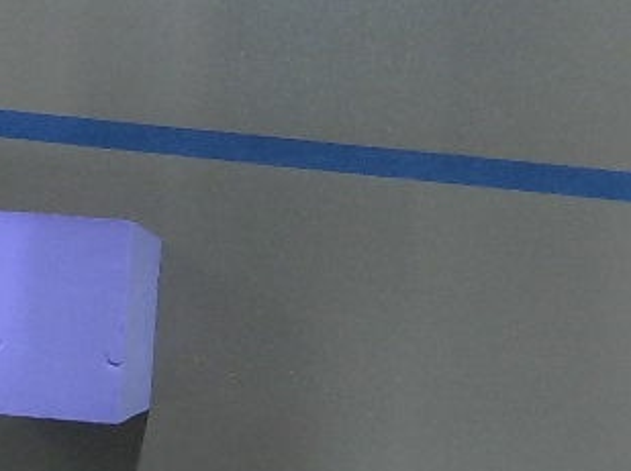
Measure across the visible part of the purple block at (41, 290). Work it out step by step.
Real size ~ 5.9 cm
Endpoints: (31, 414), (48, 215)
Size in the image = sqrt((48 - 31)**2 + (414 - 215)**2) = 200 px
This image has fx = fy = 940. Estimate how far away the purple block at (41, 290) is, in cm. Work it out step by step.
Depth = focal length * real size / size in the image = 940 * 5.9 / 200 = 27.7 cm
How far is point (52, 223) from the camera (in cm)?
28.0
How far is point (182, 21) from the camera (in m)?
0.340
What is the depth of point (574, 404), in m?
0.324
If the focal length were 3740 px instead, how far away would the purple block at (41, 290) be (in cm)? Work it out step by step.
Depth = focal length * real size / size in the image = 3740 * 5.9 / 200 = 110.3 cm
